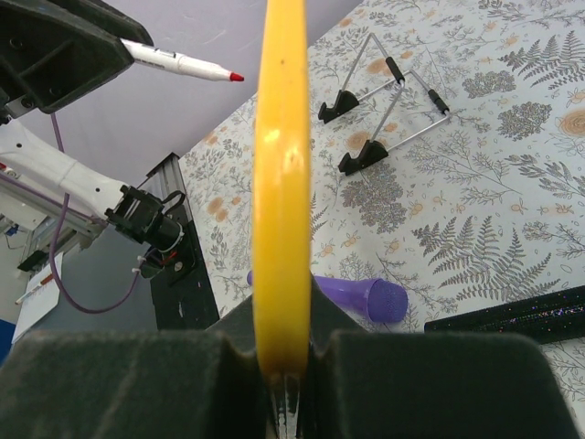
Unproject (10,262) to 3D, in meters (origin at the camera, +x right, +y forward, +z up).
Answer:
(-0.963, 1.211, -0.134)

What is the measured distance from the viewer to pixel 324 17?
84.7 centimetres

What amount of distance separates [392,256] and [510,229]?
0.132 metres

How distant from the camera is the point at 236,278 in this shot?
0.572 metres

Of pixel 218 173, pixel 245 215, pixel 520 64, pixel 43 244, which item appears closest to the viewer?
pixel 520 64

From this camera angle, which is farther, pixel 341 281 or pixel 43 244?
pixel 43 244

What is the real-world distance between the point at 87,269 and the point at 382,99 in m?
0.769

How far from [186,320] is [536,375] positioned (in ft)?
1.979

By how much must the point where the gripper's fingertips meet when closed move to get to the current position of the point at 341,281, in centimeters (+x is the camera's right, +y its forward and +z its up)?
(5.9, 27.7, -4.9)

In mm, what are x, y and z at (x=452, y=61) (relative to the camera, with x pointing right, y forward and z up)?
(255, 566, 257)

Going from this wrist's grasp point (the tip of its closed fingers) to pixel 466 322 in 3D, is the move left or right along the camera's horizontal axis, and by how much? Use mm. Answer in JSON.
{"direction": "right", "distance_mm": 162}

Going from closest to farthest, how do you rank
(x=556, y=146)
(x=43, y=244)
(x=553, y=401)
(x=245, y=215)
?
(x=553, y=401) → (x=556, y=146) → (x=245, y=215) → (x=43, y=244)

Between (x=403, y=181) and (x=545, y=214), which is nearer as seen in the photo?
(x=545, y=214)

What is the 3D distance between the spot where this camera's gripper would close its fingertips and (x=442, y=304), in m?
0.293

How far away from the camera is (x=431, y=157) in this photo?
49.0cm

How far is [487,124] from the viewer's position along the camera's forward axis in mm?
471

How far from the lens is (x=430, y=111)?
53.6 cm

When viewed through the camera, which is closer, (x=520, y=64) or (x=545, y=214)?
(x=545, y=214)

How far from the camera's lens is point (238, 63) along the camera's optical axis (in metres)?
0.845

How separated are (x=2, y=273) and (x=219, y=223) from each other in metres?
1.025

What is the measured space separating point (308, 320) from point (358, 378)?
3.3 centimetres

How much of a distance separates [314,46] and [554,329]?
0.753 meters

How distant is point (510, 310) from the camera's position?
31.7cm

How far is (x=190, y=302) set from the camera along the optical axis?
1.969 feet

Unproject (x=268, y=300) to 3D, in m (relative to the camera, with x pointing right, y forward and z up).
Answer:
(-0.004, 0.062, -0.013)

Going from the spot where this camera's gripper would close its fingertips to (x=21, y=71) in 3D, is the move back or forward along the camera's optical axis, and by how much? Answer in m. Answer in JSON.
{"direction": "forward", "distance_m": 0.060}

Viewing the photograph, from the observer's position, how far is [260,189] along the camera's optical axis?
6.1 cm
